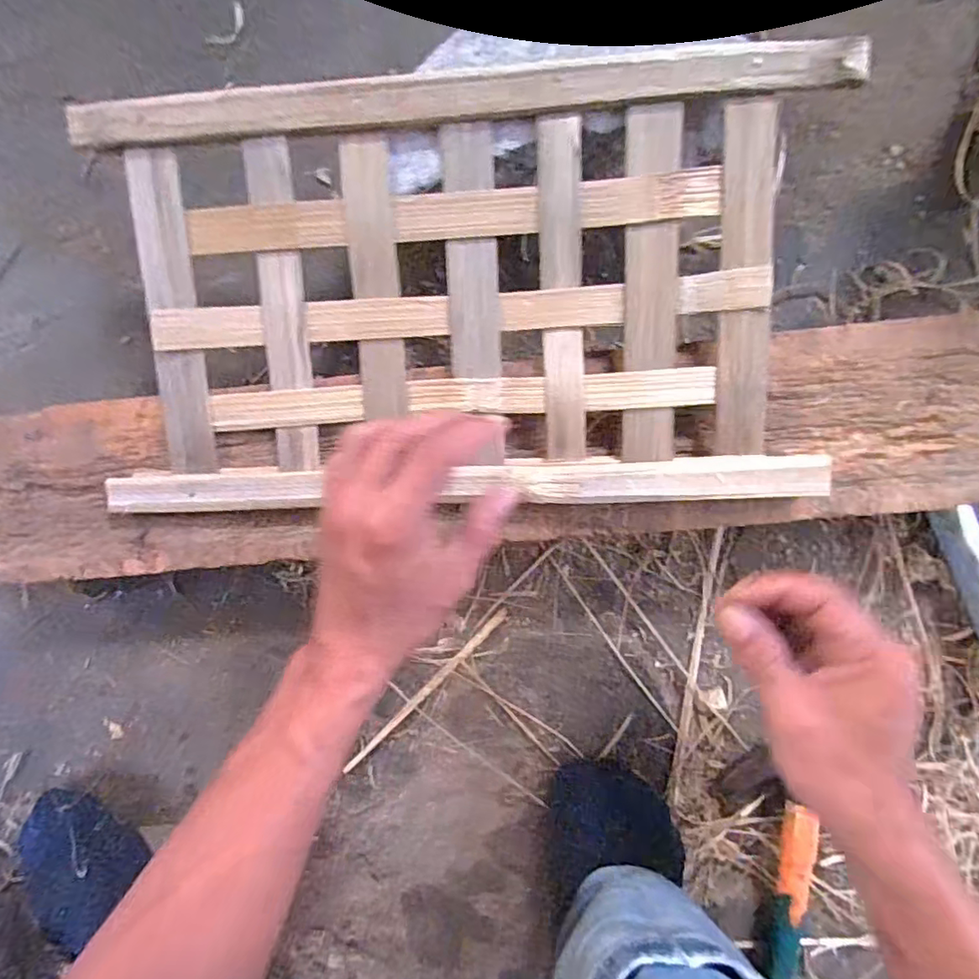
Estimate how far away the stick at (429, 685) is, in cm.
40.5
